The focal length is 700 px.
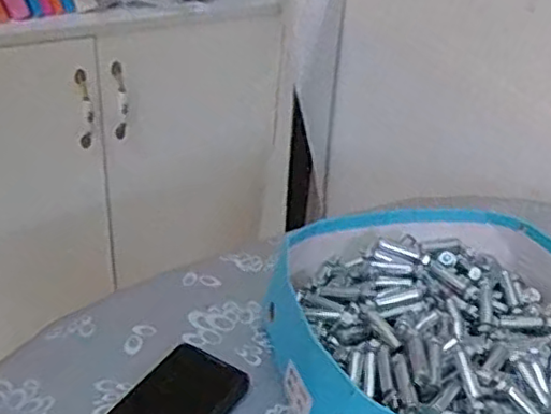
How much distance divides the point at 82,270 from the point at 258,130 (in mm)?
451

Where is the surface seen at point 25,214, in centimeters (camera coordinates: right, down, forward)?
(-45.5, 1.7, 130.5)

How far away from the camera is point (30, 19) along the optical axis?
115.1 cm

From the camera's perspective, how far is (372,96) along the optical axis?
1301 millimetres

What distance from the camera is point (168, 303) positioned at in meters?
0.69

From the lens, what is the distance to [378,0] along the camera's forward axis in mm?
1245

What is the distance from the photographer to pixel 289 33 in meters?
1.33

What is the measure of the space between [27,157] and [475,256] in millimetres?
844

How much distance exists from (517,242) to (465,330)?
16.0 centimetres

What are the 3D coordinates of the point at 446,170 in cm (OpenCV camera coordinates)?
(29.4, -6.1, 120.2)

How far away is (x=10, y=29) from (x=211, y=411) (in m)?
0.79

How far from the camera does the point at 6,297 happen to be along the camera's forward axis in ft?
4.57

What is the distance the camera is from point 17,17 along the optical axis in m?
1.16

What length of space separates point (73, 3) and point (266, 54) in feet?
1.14

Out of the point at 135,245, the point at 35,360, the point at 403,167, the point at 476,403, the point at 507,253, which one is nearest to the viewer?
the point at 476,403

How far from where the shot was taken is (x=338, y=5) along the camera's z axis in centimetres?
129.6

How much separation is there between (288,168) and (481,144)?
427 millimetres

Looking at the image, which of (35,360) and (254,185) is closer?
(35,360)

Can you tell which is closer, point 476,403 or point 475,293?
point 476,403

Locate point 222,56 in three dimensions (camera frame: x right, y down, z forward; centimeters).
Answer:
(-9.5, -27.2, 132.5)

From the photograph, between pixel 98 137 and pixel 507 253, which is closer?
pixel 507 253

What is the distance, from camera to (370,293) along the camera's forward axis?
2.056 feet

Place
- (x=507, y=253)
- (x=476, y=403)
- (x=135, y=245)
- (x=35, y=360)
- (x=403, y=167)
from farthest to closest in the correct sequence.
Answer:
(x=135, y=245)
(x=403, y=167)
(x=507, y=253)
(x=35, y=360)
(x=476, y=403)
